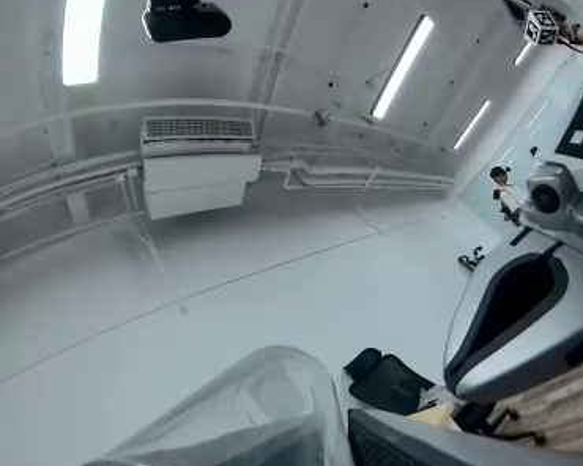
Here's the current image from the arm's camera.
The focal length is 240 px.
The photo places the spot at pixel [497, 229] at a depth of 4.24 m.
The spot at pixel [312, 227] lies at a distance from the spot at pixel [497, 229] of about 4.56 m.
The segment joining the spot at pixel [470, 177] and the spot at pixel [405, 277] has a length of 3.83 m.
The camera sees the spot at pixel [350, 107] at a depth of 3.16 m.
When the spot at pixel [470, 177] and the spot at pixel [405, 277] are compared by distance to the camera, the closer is the spot at pixel [405, 277].
